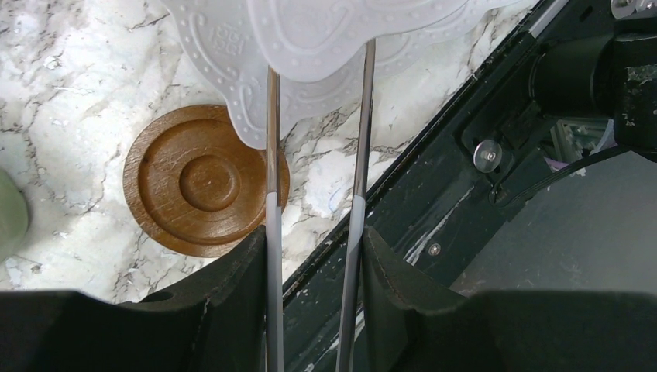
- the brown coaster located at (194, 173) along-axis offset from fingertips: 0.08 m
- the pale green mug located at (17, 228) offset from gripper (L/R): Left 0.18 m
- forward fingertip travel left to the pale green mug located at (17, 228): 0.03 m
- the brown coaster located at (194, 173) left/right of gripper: Left
